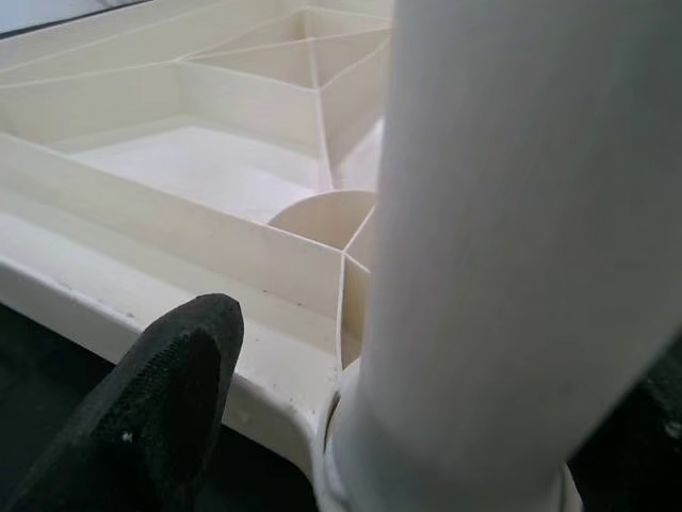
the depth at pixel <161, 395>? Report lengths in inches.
2.5 inches.
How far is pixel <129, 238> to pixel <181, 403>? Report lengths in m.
0.116 meters.
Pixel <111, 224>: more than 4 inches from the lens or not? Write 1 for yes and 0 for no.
1
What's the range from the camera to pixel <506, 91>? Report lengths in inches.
2.0 inches.
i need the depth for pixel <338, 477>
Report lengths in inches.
2.9 inches.
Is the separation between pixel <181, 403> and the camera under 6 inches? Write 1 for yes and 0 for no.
1
